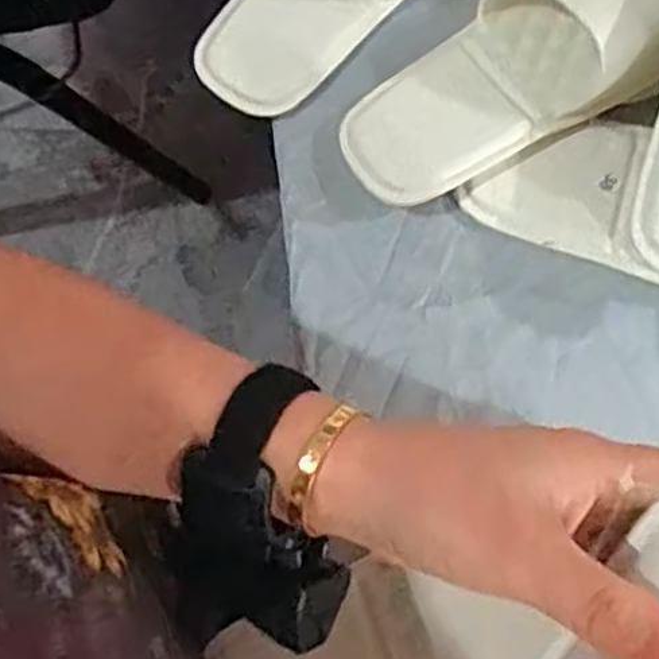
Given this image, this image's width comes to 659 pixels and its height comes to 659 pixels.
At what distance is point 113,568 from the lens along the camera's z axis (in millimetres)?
337

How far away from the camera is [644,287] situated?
425 millimetres

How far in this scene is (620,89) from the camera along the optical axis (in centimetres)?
43.1

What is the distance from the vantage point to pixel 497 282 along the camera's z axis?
0.442 metres

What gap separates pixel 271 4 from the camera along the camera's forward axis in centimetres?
49.7

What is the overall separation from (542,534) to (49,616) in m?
0.161

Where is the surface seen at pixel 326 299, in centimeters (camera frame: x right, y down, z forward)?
(0.0, -1.7, 45.4)

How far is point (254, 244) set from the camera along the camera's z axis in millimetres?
1182

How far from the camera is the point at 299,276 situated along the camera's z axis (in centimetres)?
46.2

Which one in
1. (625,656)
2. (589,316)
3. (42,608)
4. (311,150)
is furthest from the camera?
(311,150)

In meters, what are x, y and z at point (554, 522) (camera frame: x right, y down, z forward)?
(0.072, 0.060, 0.267)

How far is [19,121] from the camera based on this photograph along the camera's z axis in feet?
3.934

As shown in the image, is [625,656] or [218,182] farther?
[218,182]

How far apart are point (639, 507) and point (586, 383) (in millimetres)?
141

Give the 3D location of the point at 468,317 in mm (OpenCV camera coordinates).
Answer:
(74, -7, 440)

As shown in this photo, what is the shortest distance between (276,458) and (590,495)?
0.109 m

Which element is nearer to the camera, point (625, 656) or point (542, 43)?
point (625, 656)

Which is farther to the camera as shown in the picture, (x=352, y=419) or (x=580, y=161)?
(x=580, y=161)

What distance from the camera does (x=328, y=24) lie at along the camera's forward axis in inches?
19.37

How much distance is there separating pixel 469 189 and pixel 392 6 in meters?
0.131

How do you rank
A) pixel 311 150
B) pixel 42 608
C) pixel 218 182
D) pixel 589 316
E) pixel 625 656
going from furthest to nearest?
pixel 218 182
pixel 311 150
pixel 589 316
pixel 42 608
pixel 625 656

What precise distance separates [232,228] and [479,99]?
0.768m

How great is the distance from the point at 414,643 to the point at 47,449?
19.0 cm
